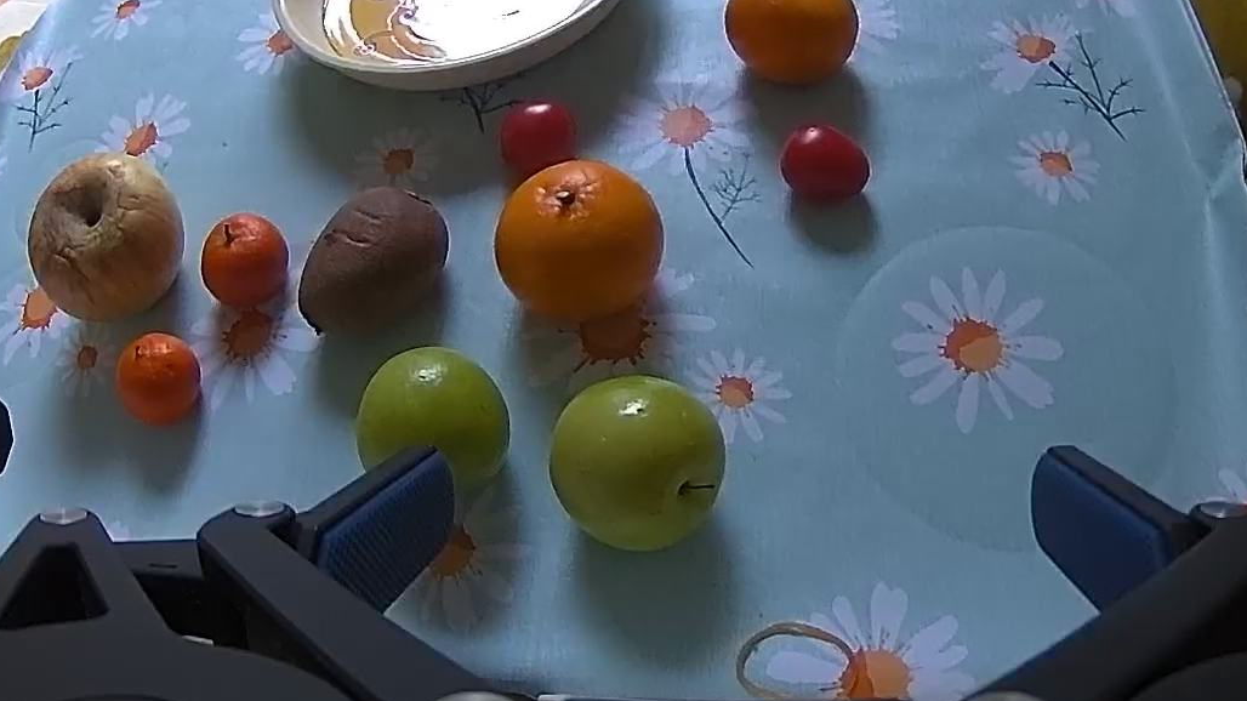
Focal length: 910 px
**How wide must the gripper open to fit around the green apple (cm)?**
5

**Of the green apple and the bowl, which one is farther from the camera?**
bowl

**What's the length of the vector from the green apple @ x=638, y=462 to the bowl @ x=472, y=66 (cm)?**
20

